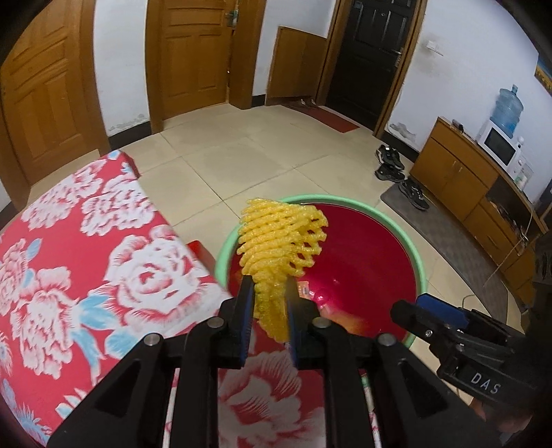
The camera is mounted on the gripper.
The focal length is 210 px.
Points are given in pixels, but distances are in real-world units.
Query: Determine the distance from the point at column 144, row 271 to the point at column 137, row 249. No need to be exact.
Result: ~1 in
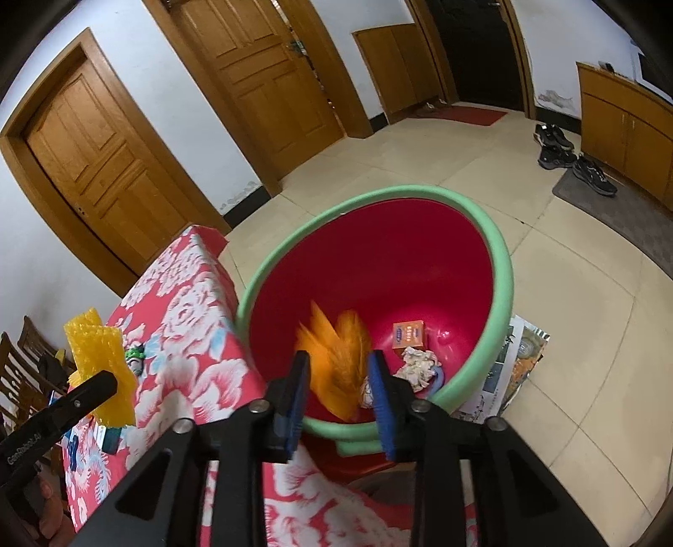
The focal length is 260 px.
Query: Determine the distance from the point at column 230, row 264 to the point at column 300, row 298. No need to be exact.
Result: ~49 in
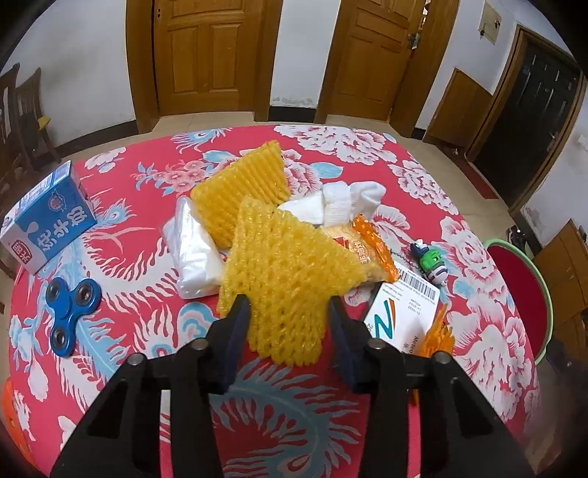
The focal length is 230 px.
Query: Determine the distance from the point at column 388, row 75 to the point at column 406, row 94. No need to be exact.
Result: ~10 in
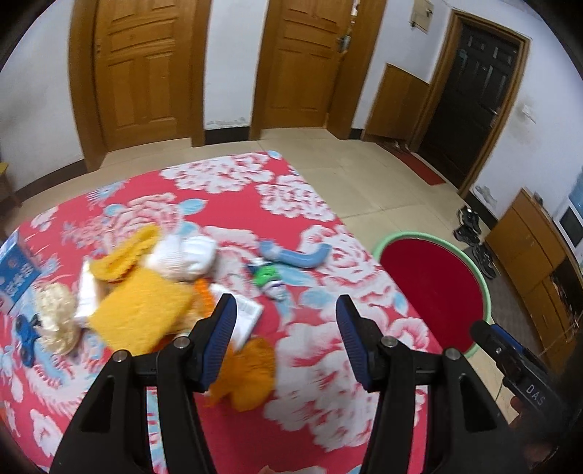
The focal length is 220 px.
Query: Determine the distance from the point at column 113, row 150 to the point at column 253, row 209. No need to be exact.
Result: ~76 in
